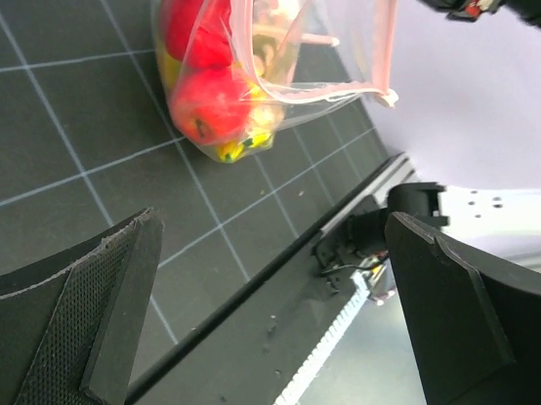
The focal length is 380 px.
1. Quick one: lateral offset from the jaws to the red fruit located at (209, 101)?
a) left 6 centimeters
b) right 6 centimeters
a
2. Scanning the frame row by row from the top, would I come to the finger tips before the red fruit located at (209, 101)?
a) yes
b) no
b
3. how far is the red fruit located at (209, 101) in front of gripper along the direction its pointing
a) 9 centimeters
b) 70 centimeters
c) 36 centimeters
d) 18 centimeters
d
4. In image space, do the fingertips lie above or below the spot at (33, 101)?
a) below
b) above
a
